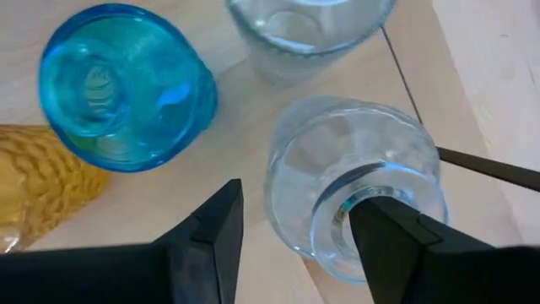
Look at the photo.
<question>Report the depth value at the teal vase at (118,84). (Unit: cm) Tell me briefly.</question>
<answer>10 cm or so.</answer>
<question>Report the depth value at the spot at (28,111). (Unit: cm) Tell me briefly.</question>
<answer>20 cm or so.</answer>
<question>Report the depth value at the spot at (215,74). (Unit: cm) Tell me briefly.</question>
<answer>19 cm or so.</answer>
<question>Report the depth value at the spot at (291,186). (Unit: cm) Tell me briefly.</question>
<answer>10 cm or so.</answer>
